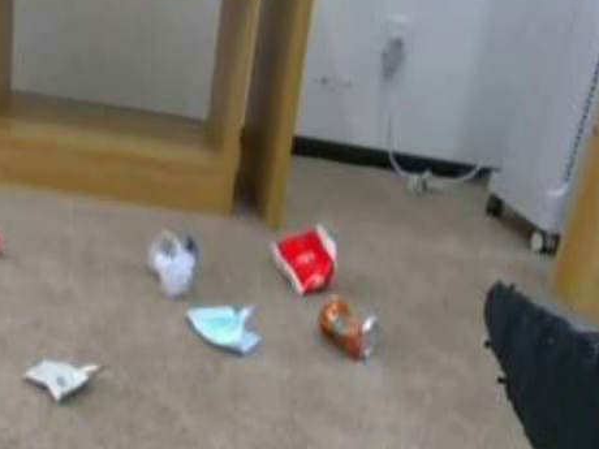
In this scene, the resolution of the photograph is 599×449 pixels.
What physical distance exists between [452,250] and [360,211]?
0.248 meters

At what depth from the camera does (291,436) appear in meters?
0.818

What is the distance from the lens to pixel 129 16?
185.6cm

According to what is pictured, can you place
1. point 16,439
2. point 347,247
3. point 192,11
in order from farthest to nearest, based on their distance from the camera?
point 192,11 > point 347,247 > point 16,439

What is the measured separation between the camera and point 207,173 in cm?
141.8

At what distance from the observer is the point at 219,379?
0.882m

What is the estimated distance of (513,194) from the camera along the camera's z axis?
6.296 feet

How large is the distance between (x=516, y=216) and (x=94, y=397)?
1.534 m

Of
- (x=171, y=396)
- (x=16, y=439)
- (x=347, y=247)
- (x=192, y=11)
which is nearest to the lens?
(x=16, y=439)

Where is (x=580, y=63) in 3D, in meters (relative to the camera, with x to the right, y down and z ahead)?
(0.678, -0.292, 1.732)

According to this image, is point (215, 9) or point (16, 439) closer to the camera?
point (16, 439)

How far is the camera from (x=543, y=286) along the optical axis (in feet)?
5.207

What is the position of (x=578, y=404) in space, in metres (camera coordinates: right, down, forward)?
(0.042, 0.021, 0.102)

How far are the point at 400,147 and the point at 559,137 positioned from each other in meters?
0.552

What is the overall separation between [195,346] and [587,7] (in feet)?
4.190

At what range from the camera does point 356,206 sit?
1778 mm

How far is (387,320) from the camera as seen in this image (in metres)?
1.198

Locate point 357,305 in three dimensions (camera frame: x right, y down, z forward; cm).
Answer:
(10.3, 11.8, 121.9)

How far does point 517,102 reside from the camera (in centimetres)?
229.6

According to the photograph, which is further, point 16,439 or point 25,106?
point 25,106

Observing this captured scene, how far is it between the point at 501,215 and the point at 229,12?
3.219 ft

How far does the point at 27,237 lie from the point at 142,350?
0.373 metres
